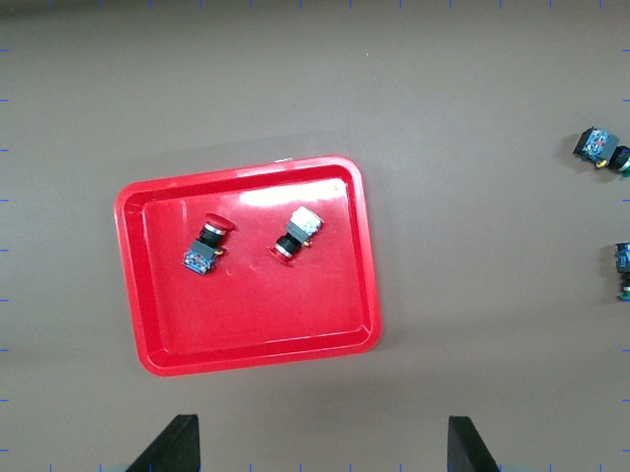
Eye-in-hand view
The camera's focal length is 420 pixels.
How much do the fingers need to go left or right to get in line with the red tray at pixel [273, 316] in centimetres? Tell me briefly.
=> Roughly 9.8 centimeters left.
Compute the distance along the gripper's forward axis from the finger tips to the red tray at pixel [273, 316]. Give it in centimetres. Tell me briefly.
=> That'd be 41.8 centimeters.
